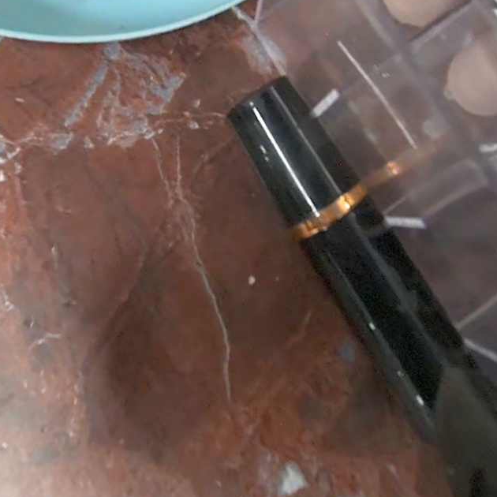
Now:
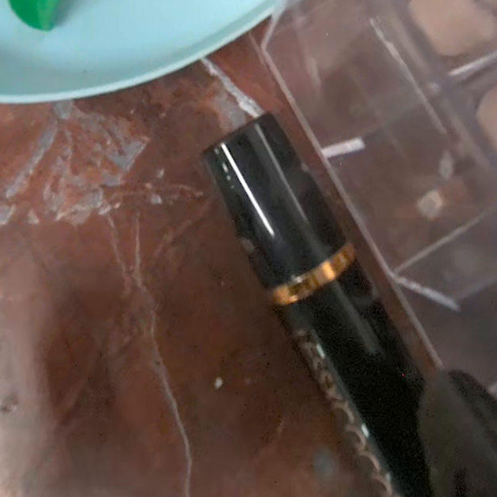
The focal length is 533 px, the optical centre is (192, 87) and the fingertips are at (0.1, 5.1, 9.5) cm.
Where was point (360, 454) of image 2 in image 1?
[377, 351]
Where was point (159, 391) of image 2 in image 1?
[200, 288]
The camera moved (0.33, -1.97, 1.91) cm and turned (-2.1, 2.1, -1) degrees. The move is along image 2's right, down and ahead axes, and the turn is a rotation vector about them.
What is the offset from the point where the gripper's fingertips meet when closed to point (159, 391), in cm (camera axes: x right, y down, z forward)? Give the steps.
Match in image 1: (200, 288)
Lens distortion: small
Corrected for the turn = (200, 288) rotated by (2.1, -2.1, 1) degrees = (177, 266)
Disparity in y = 266 - 391 = -125 px
Pixels from centre = 266 - 87 = 179 px
Depth = (focal length * move down - pixels from centre * move ahead) / disparity = (533 * (-1.97) - 179 * 1.91) / (-125) = (-1050.01 - 341.89) / (-125) = -1391.9 / (-125) = 11.1 cm
Right of the camera ~ -0.7 cm
Down from the camera ~ 5.9 cm
From the fingertips = (right, down, depth) - fingertips = (-0.7, 5.9, 11.1) - (0.1, 5.1, 9.5) = (-0.8, 0.8, 1.6) cm
Would the fingertips close on that exact spot? maybe
